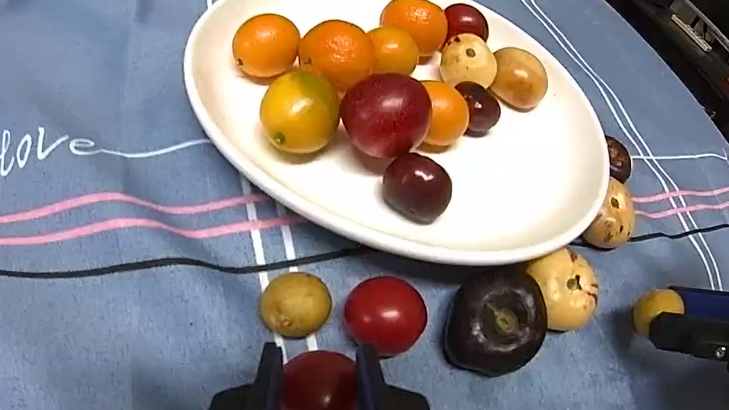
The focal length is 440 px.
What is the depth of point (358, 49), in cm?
21.7
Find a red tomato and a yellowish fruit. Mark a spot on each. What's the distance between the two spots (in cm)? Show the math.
Red tomato: at (384, 315), depth ≈ 16.4 cm
Yellowish fruit: at (296, 304), depth ≈ 16.4 cm
Offset across the image ≈ 3.3 cm
Depth offset = 16.4 − 16.4 = 0.0 cm
Straight-line distance = √(offset across the image² + depth offset²) = √(3.3² + 0.0²) = 3.3 cm
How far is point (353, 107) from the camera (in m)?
0.19
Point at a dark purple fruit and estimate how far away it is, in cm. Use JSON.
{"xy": [495, 320], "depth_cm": 16.9}
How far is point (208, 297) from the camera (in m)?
0.17
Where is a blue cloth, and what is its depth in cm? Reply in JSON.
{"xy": [29, 347], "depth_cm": 15.1}
